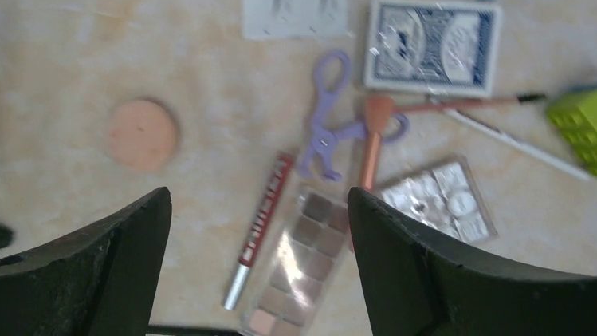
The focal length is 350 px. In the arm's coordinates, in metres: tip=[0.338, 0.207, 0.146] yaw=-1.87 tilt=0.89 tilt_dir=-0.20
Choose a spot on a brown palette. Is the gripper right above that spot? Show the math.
Brown palette: at (312, 243)
Where the gripper would land: (281, 176)
Offset right in the picture ~ 0.024 m
Offset up in the picture ~ -0.053 m
Picture right, in the arm's axes = (cos(yaw), sin(yaw)) = (cos(-1.87), sin(-1.87)) = (-0.295, -0.956)
Picture up, in the arm's axes = (-sin(yaw), cos(yaw)) = (0.956, -0.295)
Move = offset right * picture right + offset up * picture up = 0.024 * (-0.295, -0.956) + (-0.053) * (0.956, -0.295) = (-0.058, -0.007) m
Target = tip + move = (0.338, 0.207) + (-0.058, -0.007) = (0.280, 0.200) m
Length of the move = sqrt((-0.058)**2 + (-0.007)**2) = 0.058 m
Lined up (within 0.02 m)? 0.058 >= 0.02, so no
